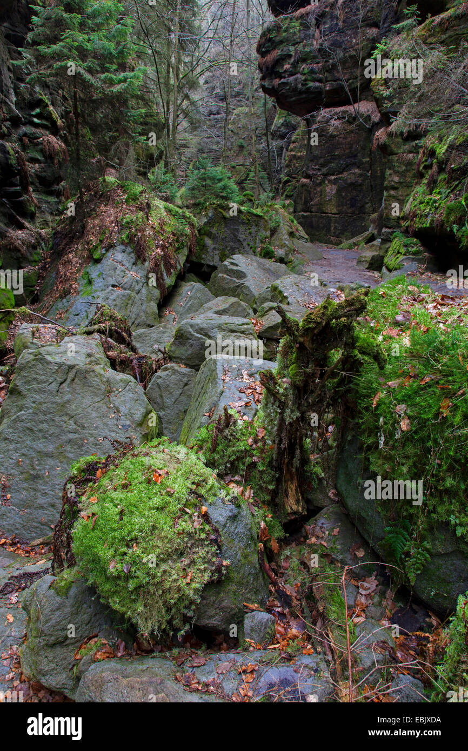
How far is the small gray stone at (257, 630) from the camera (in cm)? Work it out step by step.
Endpoints: (262, 611), (262, 645)
Actual size ≈ 25.8 cm
Size in the image = 645 - 611 = 34 px
Focal length ≈ 390 px
Depth = focal length * actual size / size in the image = 390 * 25.8 / 34 = 295.9 cm
